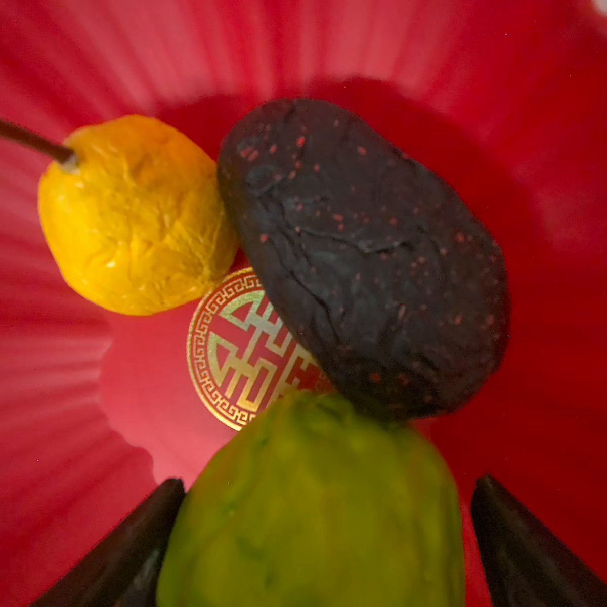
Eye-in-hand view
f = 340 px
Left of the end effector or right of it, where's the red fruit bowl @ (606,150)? right
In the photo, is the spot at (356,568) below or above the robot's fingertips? below
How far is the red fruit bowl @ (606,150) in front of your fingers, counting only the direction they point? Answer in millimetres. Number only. 24
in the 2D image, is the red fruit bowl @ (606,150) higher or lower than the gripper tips higher
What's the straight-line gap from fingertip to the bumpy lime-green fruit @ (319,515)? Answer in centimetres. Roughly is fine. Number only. 3
